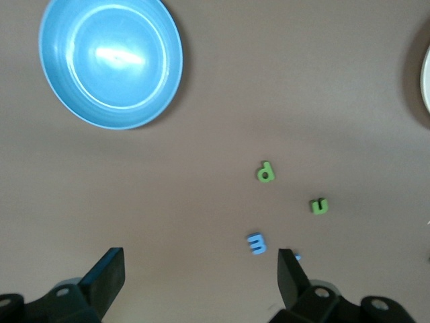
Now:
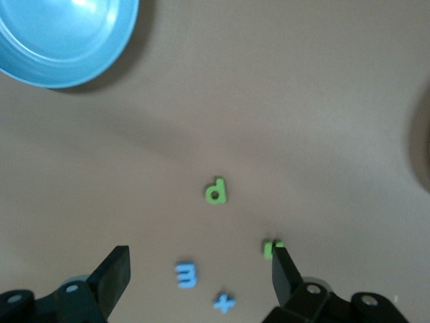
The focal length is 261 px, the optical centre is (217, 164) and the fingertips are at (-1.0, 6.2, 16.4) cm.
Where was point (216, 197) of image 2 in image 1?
[266, 177]
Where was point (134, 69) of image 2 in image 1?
[184, 98]
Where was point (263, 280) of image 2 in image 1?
[318, 234]
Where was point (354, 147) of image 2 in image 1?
[362, 111]
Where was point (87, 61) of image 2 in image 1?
[152, 102]
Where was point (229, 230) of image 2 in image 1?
[282, 200]
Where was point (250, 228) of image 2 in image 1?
[298, 194]
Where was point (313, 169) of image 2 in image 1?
[335, 136]
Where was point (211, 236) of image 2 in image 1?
[270, 208]
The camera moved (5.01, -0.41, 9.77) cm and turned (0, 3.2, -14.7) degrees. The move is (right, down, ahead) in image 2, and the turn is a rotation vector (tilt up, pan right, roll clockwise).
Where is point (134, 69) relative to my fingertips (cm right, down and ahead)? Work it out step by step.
Same point in image 1: (184, 98)
Lens distortion: small
With the camera's turn undone = (184, 98) rotated by (0, -3.2, 14.7) degrees = (187, 89)
Shift in x = 187 - 134 = 53 px
Pixels from centre = 187 - 217 = -30 px
Depth = (focal length * move right - pixels from centre * move ahead) / shift = (261 * 5.01 - (-30) * 9.77) / 53 = (1307.61 - (-293.1)) / 53 = 1600.71 / 53 = 30.2 cm
Right of the camera = (x - centre x) * depth / focal length = (134 - 217) * 30.2 / 261 = -9.6 cm
Down from the camera = (y - centre y) * depth / focal length = (69 - 164) * 30.2 / 261 = -11.0 cm
From the fingertips = (right, down, depth) - fingertips = (-9.6, -11.0, 30.2) - (-1.0, 6.2, 16.4) = (-8.6, -17.2, 13.8) cm
Is that point where the fingertips would close? no
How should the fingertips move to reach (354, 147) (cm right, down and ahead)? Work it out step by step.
Same point in image 1: (362, 111)
Lens distortion: small
With the camera's turn undone = (362, 111) rotated by (0, -3.2, 14.7) degrees = (352, 148)
Shift in x = 352 - 354 = -2 px, too small to triangulate
Estimated depth ~ 30.7 cm
Right of the camera ~ 16.3 cm
Down from the camera ~ -2.1 cm
From the fingertips = (right, down, depth) - fingertips = (16.3, -2.1, 30.7) - (-1.0, 6.2, 16.4) = (17.3, -8.3, 14.3) cm
Is that point where the fingertips would close? no
